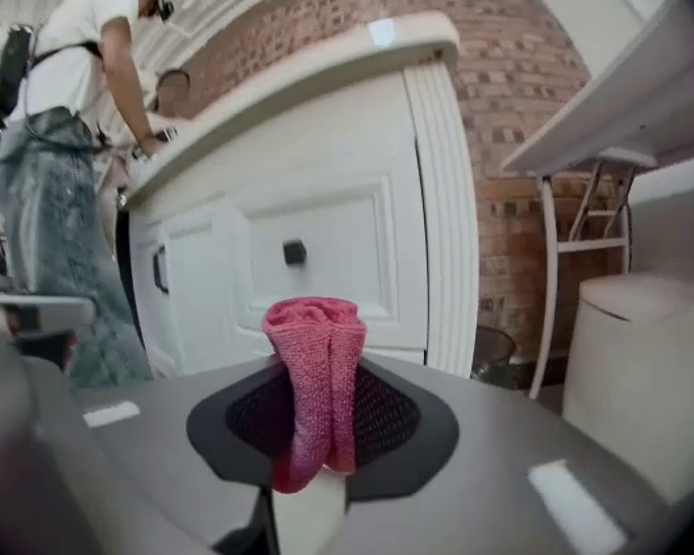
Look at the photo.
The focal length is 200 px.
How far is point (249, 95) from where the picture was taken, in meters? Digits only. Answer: 0.187
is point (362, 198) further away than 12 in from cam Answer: no
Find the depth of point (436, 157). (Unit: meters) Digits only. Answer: 0.176
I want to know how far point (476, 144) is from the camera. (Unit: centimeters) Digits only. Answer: 52.5
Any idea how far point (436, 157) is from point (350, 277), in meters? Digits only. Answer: 0.164
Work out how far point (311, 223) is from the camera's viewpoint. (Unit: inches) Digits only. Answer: 9.5
